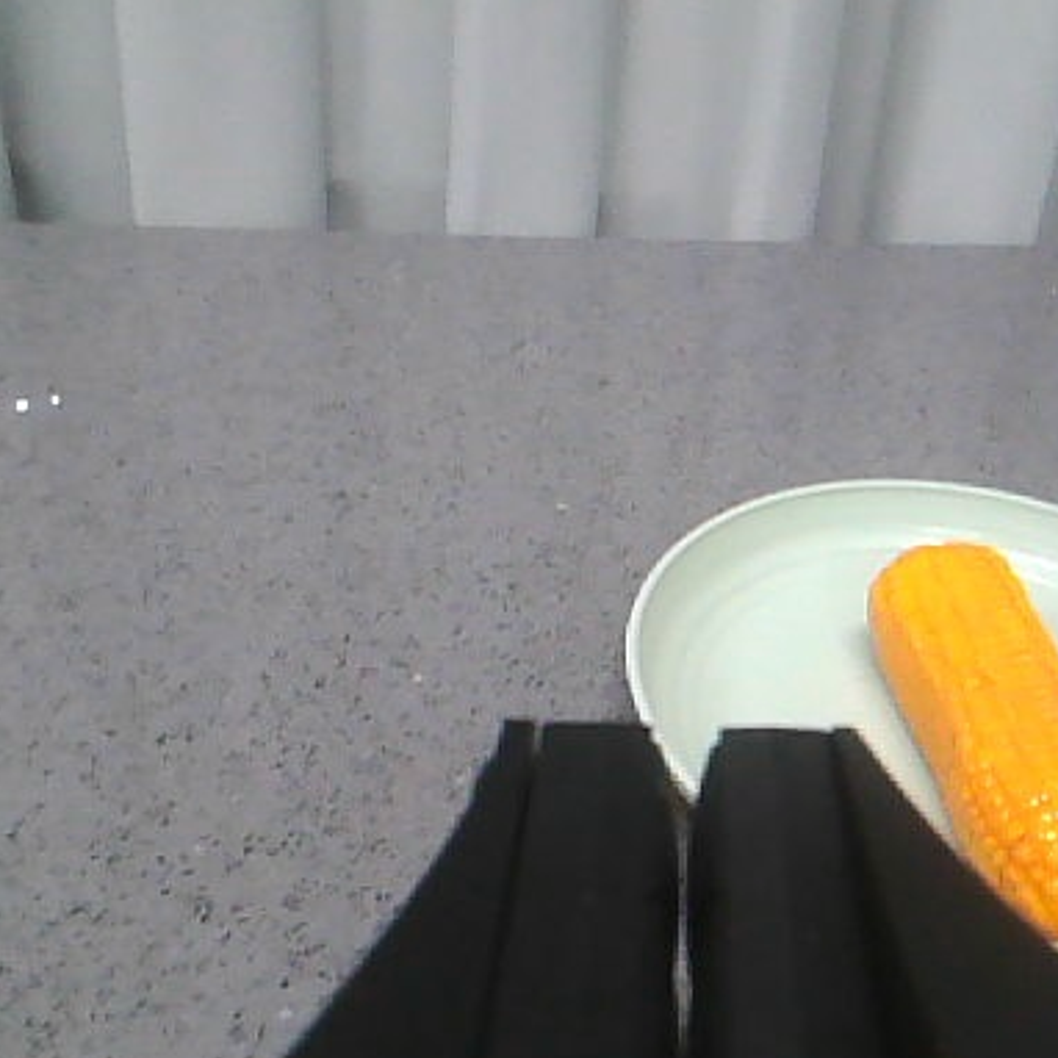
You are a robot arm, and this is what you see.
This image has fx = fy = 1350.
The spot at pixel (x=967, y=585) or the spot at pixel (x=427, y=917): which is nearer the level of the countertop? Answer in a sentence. The spot at pixel (x=967, y=585) is lower.
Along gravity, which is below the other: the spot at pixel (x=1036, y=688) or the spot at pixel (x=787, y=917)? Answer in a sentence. The spot at pixel (x=1036, y=688) is lower.
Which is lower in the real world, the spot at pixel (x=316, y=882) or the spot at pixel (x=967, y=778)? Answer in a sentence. It's the spot at pixel (x=316, y=882).
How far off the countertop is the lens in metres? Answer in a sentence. The camera is at 0.258 meters.
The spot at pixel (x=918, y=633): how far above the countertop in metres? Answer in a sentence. Its height is 0.034 meters.
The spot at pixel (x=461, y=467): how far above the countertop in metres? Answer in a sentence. It's 0.000 meters up.
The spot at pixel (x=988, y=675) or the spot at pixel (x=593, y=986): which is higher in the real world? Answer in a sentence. It's the spot at pixel (x=593, y=986).
